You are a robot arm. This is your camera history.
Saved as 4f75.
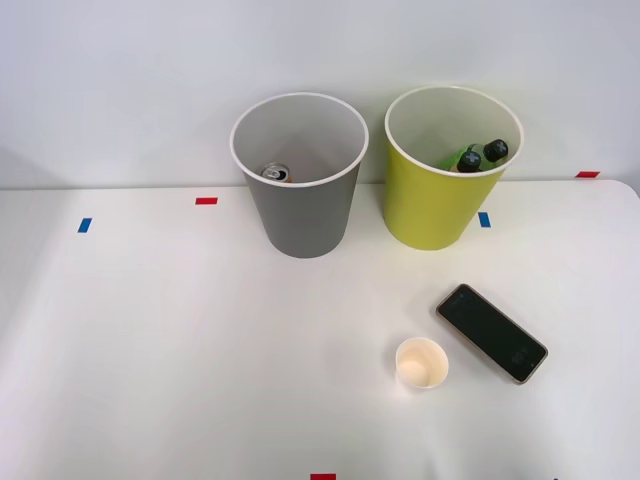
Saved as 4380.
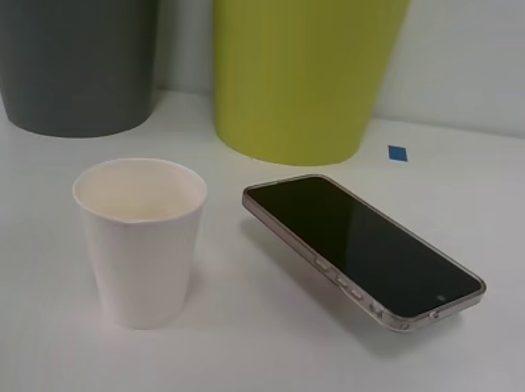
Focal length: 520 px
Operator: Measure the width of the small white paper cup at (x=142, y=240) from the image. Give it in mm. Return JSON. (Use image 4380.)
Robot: {"value_mm": 58}
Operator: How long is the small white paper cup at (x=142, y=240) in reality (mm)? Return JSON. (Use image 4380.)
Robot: {"value_mm": 101}
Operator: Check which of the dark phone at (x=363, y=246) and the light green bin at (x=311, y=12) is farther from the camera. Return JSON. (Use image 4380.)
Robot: {"value": "light green bin"}
